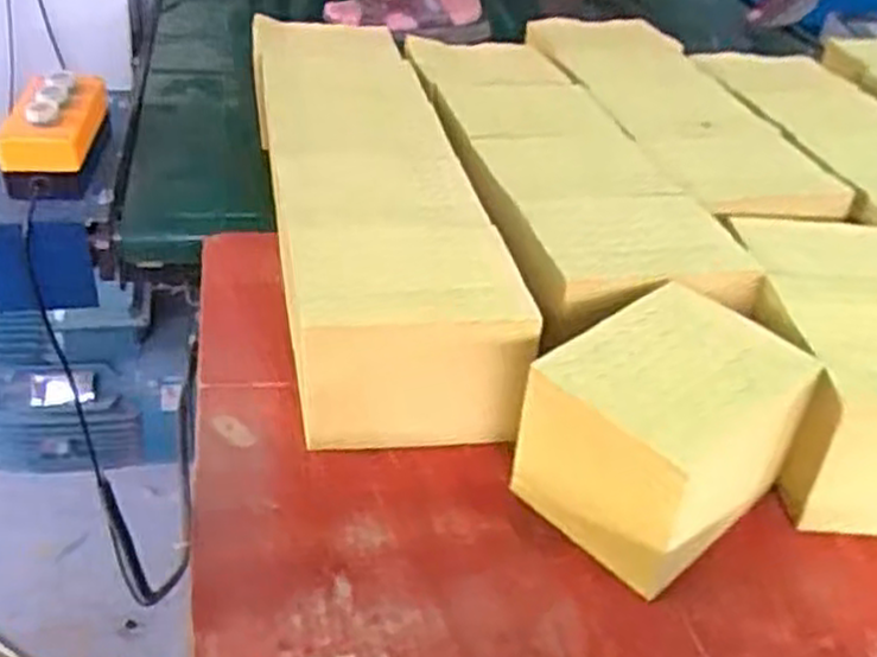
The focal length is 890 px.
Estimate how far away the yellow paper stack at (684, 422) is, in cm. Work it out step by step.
Edge pixels: (749, 318), (569, 540)
True span: about 19.4 cm
Apparent span = sqrt((749 - 569)^2 + (540 - 318)^2) = 286 px
Depth = focal length * true span / apparent span = 890 * 19.4 / 286 = 60.4 cm
